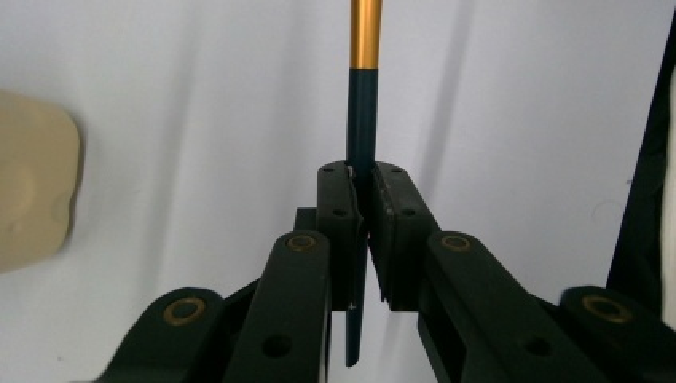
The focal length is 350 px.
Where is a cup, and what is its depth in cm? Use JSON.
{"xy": [31, 192], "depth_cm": 14.9}
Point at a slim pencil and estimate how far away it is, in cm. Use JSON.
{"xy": [362, 102], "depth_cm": 8.5}
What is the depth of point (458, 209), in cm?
17.2
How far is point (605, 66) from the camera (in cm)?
16.6
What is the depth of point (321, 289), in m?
0.057
